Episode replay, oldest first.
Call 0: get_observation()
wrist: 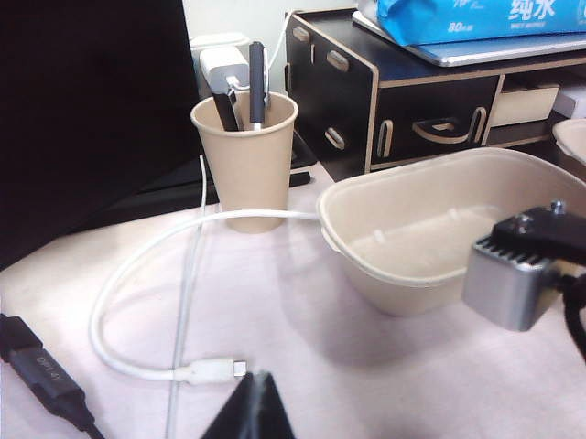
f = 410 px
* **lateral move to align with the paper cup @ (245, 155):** left: 3.0 centimeters
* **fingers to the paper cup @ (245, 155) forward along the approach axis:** 20.1 centimeters
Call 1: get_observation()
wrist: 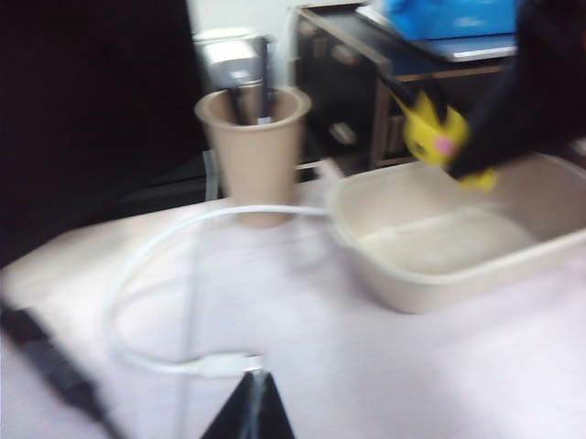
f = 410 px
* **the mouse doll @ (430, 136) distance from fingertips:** 16.1 centimeters
